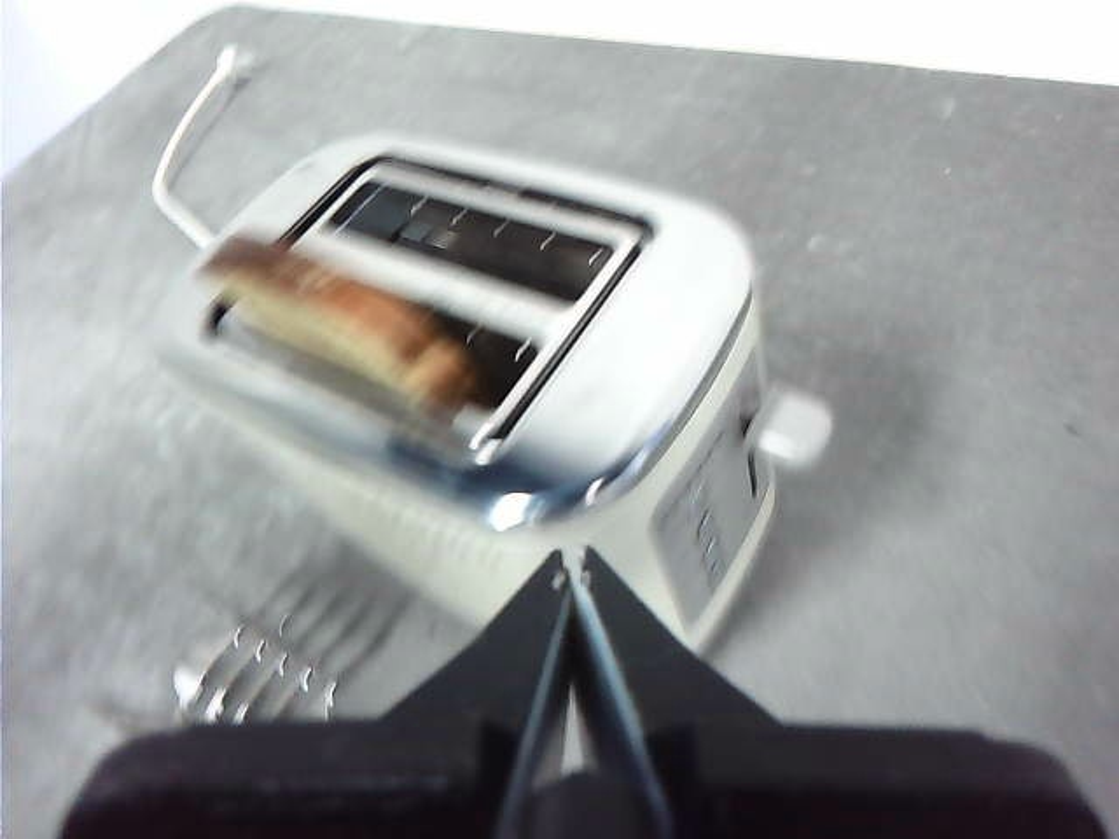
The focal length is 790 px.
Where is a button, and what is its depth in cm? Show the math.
Location: (789, 425)
Opposite edges: (781, 465), (807, 393)
Size in pixels = √((807 − 781)² + (465 − 393)²) = 77 px
True size ≈ 2.9 cm
Distance = focal length × true size / size in pixels = 790 × 2.9 / 77 = 29.8 cm
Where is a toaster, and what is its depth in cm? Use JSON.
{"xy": [525, 376], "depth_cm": 26.9}
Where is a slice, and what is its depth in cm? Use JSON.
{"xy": [352, 332], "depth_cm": 26.9}
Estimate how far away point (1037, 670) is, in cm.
34.5
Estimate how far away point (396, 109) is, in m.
0.738
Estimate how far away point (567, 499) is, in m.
0.242
